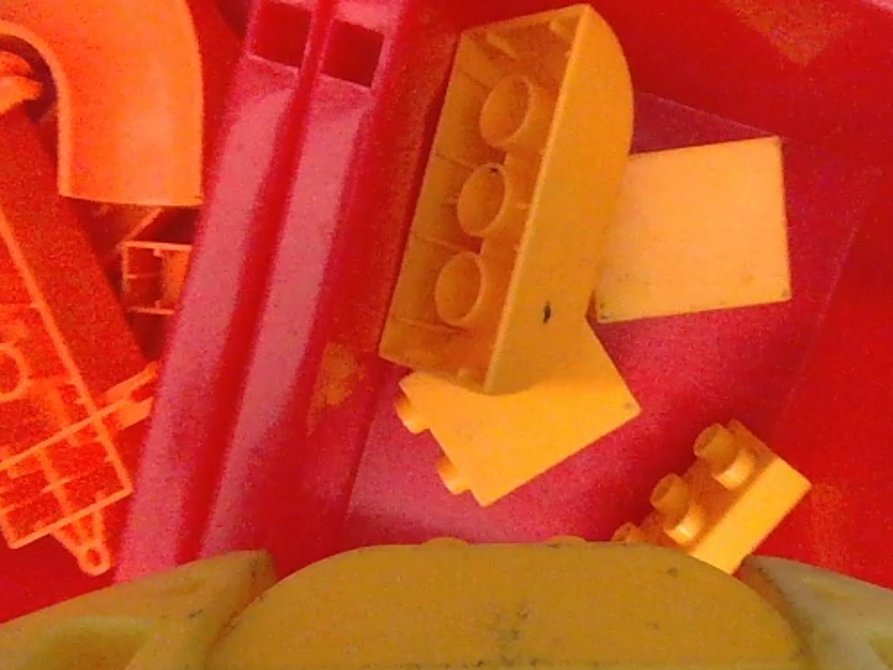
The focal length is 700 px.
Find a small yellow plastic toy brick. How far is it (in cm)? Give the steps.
Position in the image: (515, 209)
Opposite edges: (469, 386), (567, 9)
Apparent size = √((567 − 469)² + (386 − 9)²) = 390 px
True size ≈ 6.3 cm
Depth = focal length × true size / apparent size = 700 × 6.3 / 390 = 11.3 cm
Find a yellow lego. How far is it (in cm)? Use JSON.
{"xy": [718, 510], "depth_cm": 14.7}
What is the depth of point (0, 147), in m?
0.131
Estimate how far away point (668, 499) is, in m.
0.163
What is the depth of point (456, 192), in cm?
13.2
